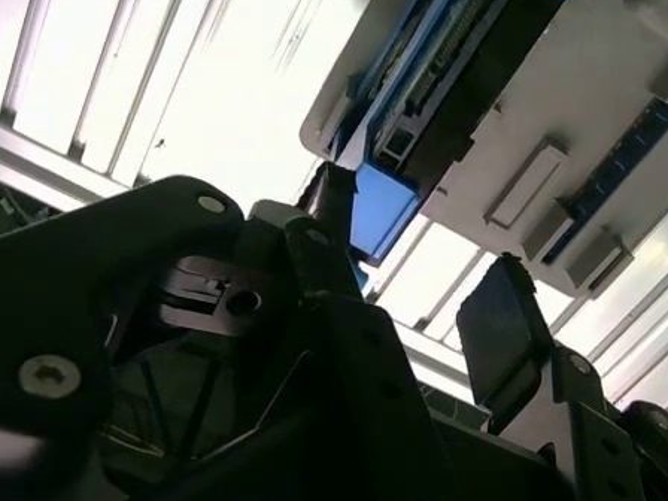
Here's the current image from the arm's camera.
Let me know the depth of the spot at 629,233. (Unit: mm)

350 millimetres

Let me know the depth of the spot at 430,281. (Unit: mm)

383 millimetres

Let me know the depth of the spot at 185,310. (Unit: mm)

101 millimetres

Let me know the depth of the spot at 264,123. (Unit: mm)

343 millimetres

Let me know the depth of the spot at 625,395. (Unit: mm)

418 millimetres

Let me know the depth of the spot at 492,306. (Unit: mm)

141 millimetres

